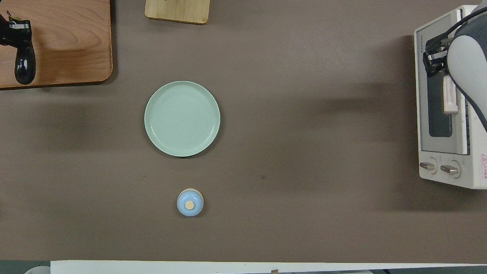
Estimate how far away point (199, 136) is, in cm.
84.2
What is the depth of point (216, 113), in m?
0.839
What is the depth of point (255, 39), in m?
0.871
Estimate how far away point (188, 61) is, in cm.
86.3
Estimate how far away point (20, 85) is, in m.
0.844
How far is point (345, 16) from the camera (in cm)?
87.6
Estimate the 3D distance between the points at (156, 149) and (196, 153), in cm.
9.8
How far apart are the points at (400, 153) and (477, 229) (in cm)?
25.7
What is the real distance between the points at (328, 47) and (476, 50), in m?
0.496
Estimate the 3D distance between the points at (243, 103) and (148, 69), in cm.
25.5
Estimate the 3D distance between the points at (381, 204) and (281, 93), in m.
0.366
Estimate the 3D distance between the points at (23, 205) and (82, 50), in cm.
40.1
